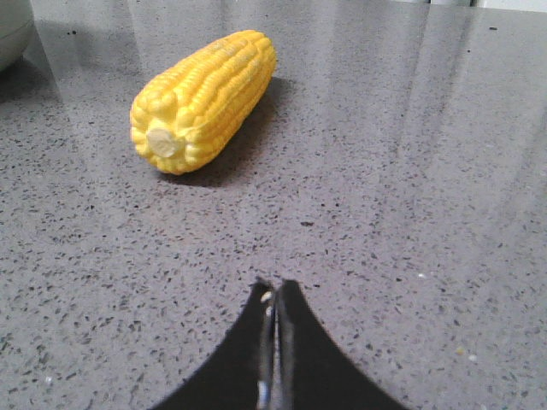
[INFO] the corn width (real) (centimeters): 4.7
[INFO] the corn depth value (centimeters): 20.1
